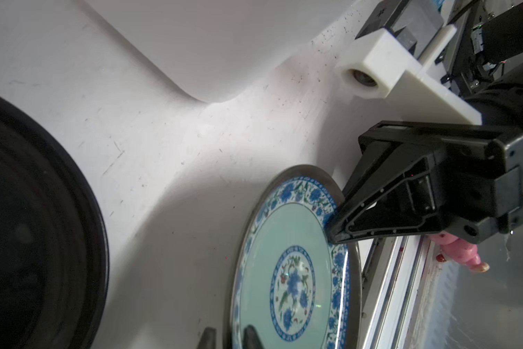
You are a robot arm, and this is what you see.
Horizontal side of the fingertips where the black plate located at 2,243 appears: left
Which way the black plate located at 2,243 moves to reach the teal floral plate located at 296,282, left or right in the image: right.
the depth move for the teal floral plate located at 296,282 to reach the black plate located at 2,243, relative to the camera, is closer
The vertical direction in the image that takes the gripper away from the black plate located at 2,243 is down.
